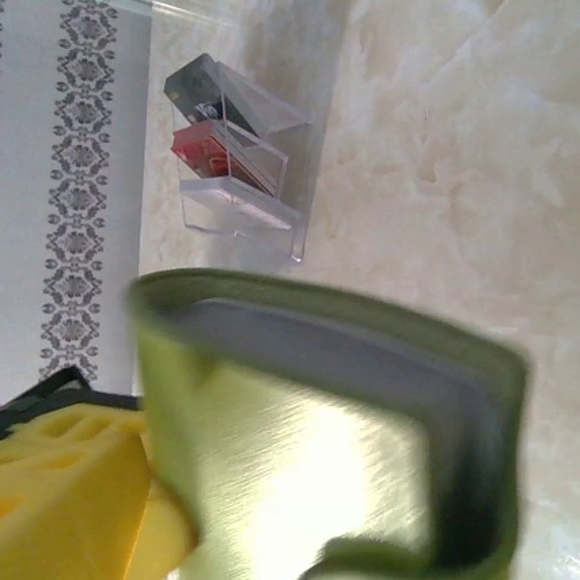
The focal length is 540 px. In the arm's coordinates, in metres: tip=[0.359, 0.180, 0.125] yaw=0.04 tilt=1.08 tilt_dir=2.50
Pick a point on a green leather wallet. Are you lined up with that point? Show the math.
Green leather wallet: at (334, 429)
Going straight down, the gripper lands at: (367, 461)
Gap right in the image ≈ 0.002 m
Gap up in the image ≈ 0.007 m
Image right, in the arm's axes = (cos(yaw), sin(yaw)) = (cos(0.04), sin(0.04)) = (0.999, 0.040)
Image up, in the arm's axes = (-sin(yaw), cos(yaw)) = (-0.040, 0.999)
Move = gap right · image right + gap up · image up = 0.002 · (0.999, 0.040) + 0.007 · (-0.040, 0.999) = (0.002, 0.007) m
New position = tip + move = (0.359, 0.180) + (0.002, 0.007) = (0.361, 0.187) m
Distance to move = √(0.002² + 0.007²) = 0.007 m
Lined up (within 0.02 m)? 0.007 < 0.02, so yes
